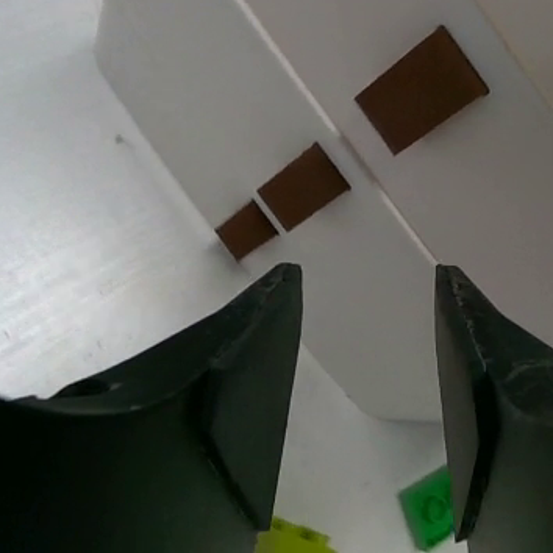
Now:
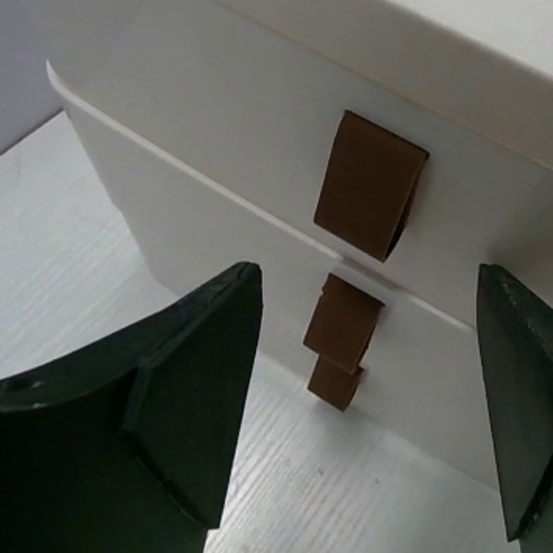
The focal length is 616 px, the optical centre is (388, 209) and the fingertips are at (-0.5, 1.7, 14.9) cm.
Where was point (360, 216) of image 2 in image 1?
[396, 114]
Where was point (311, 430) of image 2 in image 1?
[198, 265]
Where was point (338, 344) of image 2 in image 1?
[287, 205]
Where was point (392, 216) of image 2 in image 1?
[424, 127]
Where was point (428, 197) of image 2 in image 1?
[463, 123]
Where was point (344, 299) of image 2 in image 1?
[318, 169]
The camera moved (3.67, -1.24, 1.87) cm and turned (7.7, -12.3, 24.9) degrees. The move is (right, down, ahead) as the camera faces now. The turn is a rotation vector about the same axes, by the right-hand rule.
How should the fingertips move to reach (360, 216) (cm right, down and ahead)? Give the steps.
Match in image 1: (396, 114)
Lens distortion: small
Corrected for the turn = (396, 114) rotated by (-7.7, 12.3, -24.9) degrees = (502, 171)
Parallax in x = 502 - 360 = 142 px
Pixels from centre = 502 - 388 = 114 px
Depth = (focal length * move right - pixels from centre * move ahead) / parallax = (616 * 3.67 - 114 * 1.87) / 142 = (2260.72 - 213.18) / 142 = 2047.54 / 142 = 14.4 cm
Right of the camera = (x - centre x) * depth / focal length = (360 - 388) * 14.4 / 616 = -0.7 cm
Down from the camera = (y - centre y) * depth / focal length = (216 - 209) * 14.4 / 616 = 0.2 cm
Offset = (right, down, depth) - fingertips = (-0.7, 0.2, 14.4) - (-0.5, 1.7, 14.9) = (-0.2, -1.5, -0.5) cm
Between the fingers? maybe
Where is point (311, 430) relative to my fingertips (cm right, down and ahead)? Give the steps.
Match in image 1: (198, 265)
Lens distortion: small
Corrected for the turn = (198, 265) rotated by (-7.7, 12.3, -24.9) degrees = (387, 391)
Parallax in x = 387 - 311 = 76 px
Pixels from centre = 387 - 388 = -1 px
Depth = (focal length * move right - pixels from centre * move ahead) / parallax = (616 * 3.67 - (-1) * 1.87) / 76 = (2260.72 - (-1.87)) / 76 = 2262.59 / 76 = 29.8 cm
Right of the camera = (x - centre x) * depth / focal length = (311 - 388) * 29.8 / 616 = -3.7 cm
Down from the camera = (y - centre y) * depth / focal length = (430 - 209) * 29.8 / 616 = 10.7 cm
Offset = (right, down, depth) - fingertips = (-3.7, 10.7, 29.8) - (-0.5, 1.7, 14.9) = (-3.2, 9.0, 14.9) cm
Between the fingers? no
